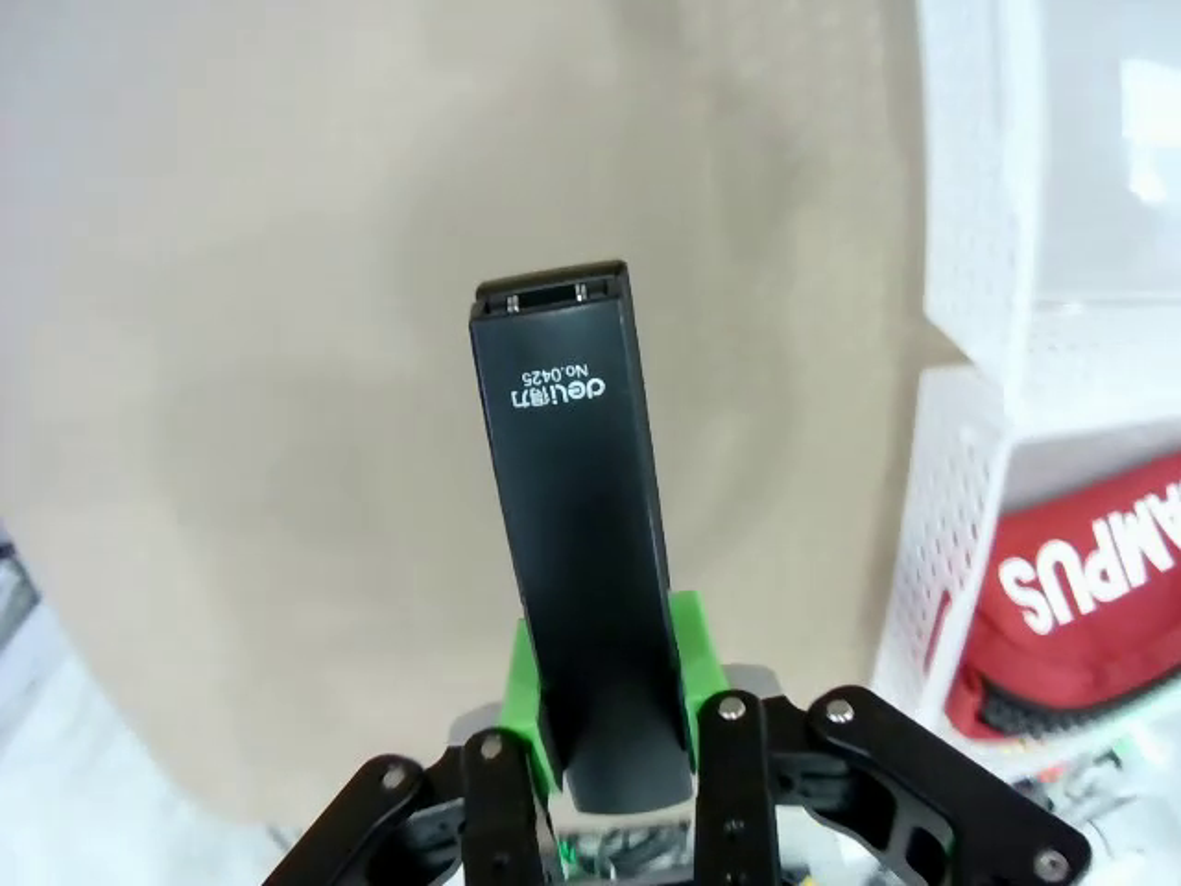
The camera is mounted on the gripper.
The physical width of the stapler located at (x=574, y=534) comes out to 27 millimeters.
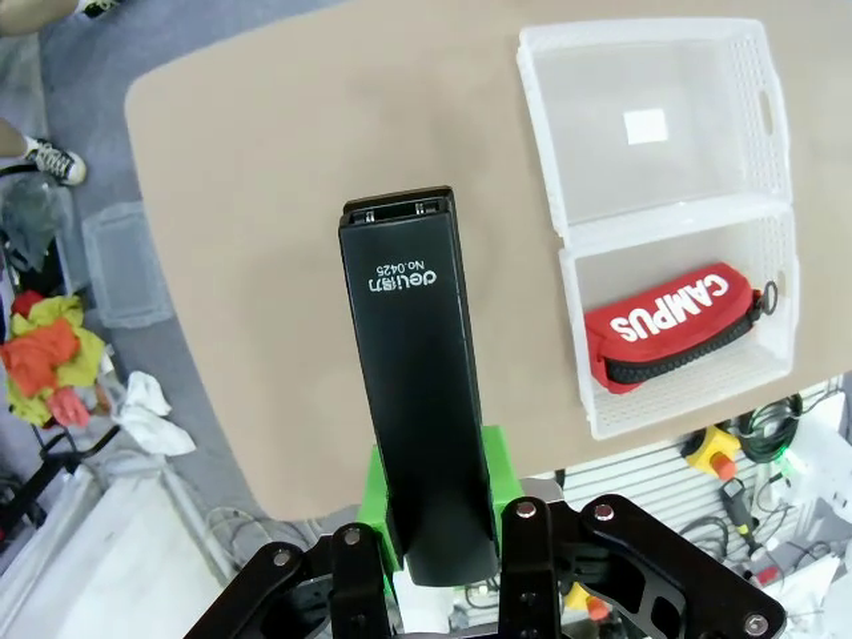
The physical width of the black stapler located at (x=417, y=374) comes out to 26 millimeters.
